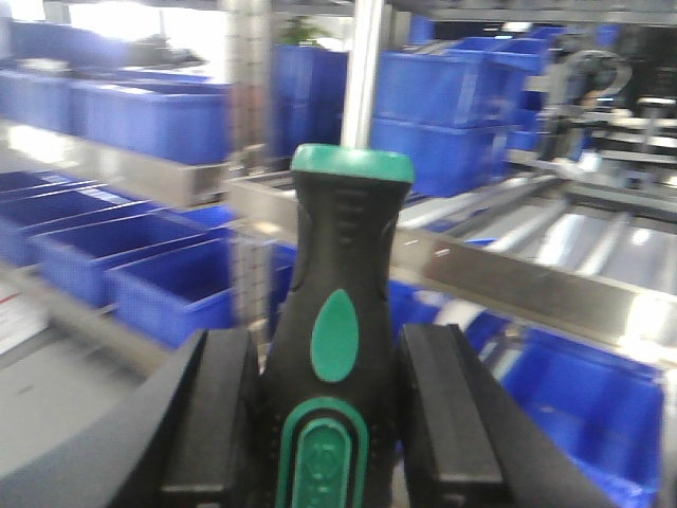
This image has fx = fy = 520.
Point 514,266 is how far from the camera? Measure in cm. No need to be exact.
I'd say 77 centimetres.

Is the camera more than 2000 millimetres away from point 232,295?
no

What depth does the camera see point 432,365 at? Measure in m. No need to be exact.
Roughly 0.10 metres from the viewpoint.

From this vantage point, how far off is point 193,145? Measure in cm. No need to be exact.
I'd say 123 centimetres.

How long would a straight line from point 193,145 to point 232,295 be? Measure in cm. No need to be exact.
They're about 44 centimetres apart.

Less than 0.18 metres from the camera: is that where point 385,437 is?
yes

